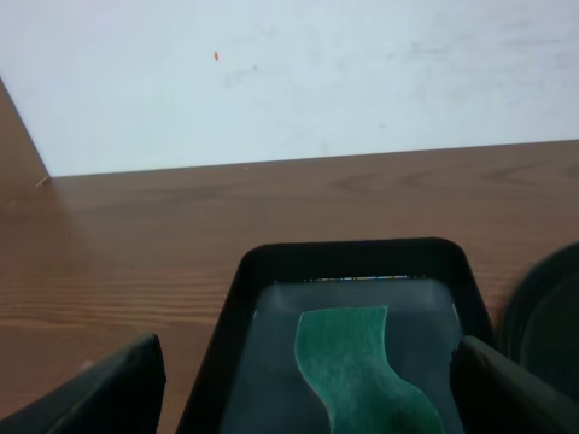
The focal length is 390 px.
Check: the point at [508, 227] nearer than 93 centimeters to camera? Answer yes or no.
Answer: yes
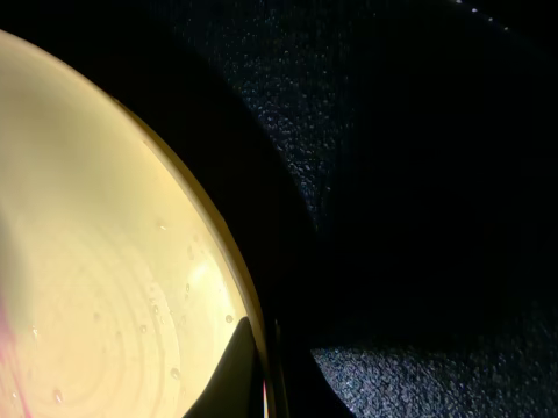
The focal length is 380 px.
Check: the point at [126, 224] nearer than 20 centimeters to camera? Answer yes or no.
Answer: yes
